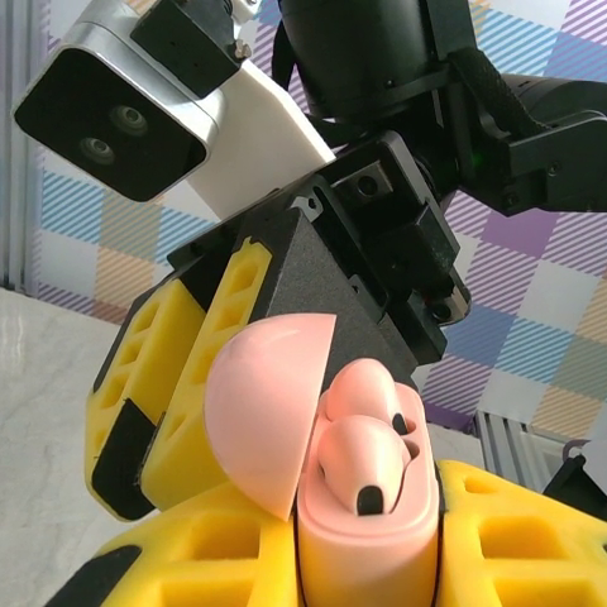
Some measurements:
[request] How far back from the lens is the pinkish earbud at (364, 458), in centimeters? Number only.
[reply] 6.4
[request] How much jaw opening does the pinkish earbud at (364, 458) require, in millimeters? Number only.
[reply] 12
